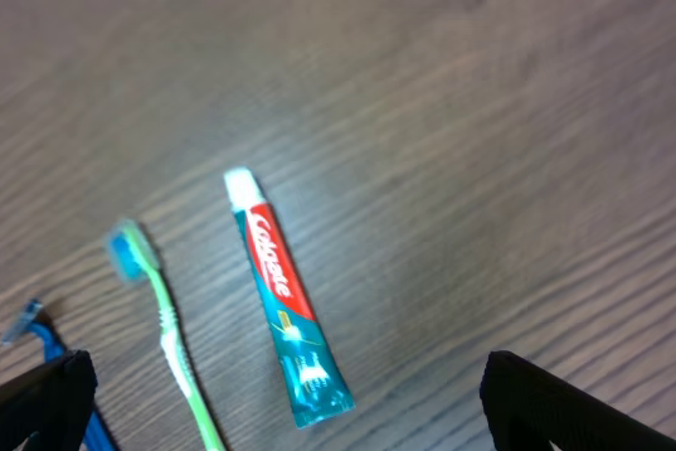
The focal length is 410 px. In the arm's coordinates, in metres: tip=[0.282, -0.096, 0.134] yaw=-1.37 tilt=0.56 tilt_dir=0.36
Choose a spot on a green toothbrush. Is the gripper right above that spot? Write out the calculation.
Green toothbrush: at (136, 262)
Where the gripper would land: (306, 317)
Offset right in the image ≈ -0.099 m
Offset up in the image ≈ 0.029 m
Image right, in the arm's axes = (cos(yaw), sin(yaw)) = (cos(-1.37), sin(-1.37)) = (0.199, -0.980)
Image up, in the arm's axes = (-sin(yaw), cos(yaw)) = (0.980, 0.199)
Move = offset right * image right + offset up * image up = -0.099 * (0.199, -0.980) + 0.029 * (0.980, 0.199) = (0.009, 0.103) m
New position = tip + move = (0.282, -0.096) + (0.009, 0.103) = (0.291, 0.007) m
Distance to move = sqrt(0.009^2 + 0.103^2) = 0.103 m
Lined up (within 0.02 m)? 0.103 >= 0.02, so no
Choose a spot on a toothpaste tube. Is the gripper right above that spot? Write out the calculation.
Toothpaste tube: at (320, 397)
Where the gripper would land: (306, 317)
Offset right in the image ≈ 0.008 m
Offset up in the image ≈ -0.043 m
Image right, in the arm's axes = (cos(yaw), sin(yaw)) = (cos(-1.37), sin(-1.37)) = (0.199, -0.980)
Image up, in the arm's axes = (-sin(yaw), cos(yaw)) = (0.980, 0.199)
Move = offset right * image right + offset up * image up = 0.008 * (0.199, -0.980) + (-0.043) * (0.980, 0.199) = (-0.041, -0.016) m
New position = tip + move = (0.282, -0.096) + (-0.041, -0.016) = (0.241, -0.112) m
Distance to move = sqrt((-0.041)^2 + (-0.016)^2) = 0.044 m
Lined up (within 0.02 m)? 0.044 >= 0.02, so no
